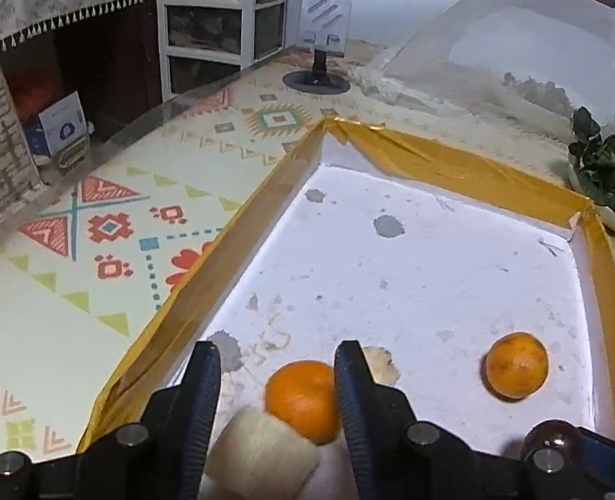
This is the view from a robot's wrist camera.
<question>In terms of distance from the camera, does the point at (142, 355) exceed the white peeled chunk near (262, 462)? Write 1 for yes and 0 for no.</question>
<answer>1</answer>
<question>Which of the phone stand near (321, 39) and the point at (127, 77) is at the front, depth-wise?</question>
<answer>phone stand near (321, 39)</answer>
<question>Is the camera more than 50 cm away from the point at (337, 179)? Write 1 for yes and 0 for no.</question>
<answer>0</answer>
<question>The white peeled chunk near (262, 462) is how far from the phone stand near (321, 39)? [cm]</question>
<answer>43.5</answer>
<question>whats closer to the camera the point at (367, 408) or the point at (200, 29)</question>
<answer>point at (367, 408)</answer>
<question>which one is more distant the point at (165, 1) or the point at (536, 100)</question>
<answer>point at (165, 1)</answer>
